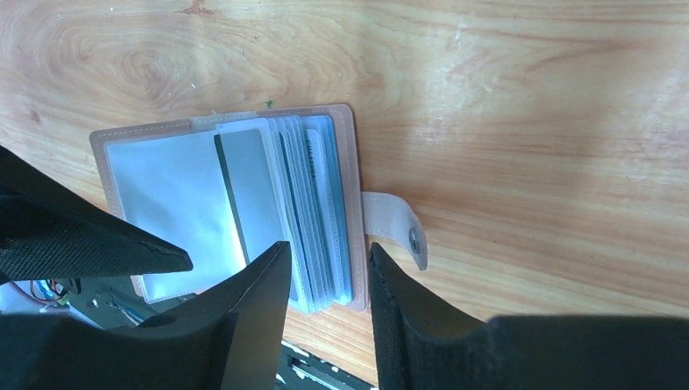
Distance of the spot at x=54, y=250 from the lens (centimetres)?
Roughly 15 centimetres
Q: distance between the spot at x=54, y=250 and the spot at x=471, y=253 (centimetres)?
Roughly 17 centimetres
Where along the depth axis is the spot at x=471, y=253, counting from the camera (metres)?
Roughly 0.16 metres
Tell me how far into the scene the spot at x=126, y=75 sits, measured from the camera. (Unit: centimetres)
Roughly 26 centimetres
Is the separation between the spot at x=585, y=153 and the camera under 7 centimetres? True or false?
False
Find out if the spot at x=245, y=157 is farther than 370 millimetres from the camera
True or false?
False
